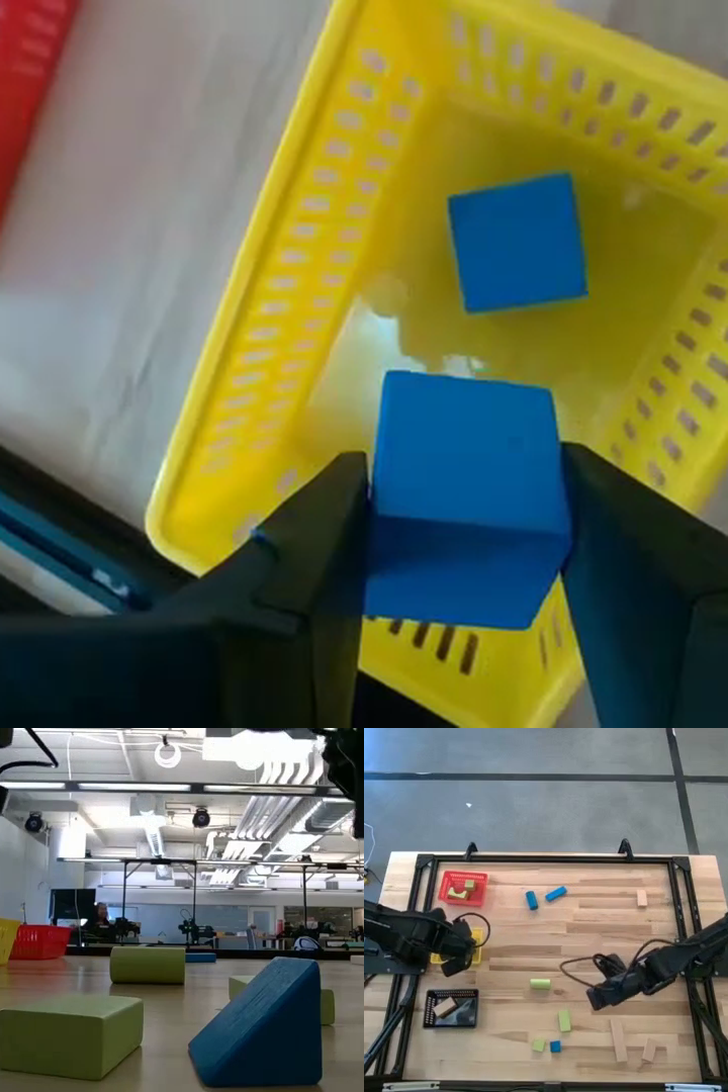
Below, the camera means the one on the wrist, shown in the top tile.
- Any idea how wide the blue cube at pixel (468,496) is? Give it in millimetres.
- Roughly 28 mm
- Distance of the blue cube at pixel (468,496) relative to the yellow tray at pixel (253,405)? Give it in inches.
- Roughly 4.1 in
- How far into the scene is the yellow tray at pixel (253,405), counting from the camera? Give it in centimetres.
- Roughly 18.3 cm
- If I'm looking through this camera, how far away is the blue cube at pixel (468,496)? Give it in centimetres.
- Roughly 9.2 cm
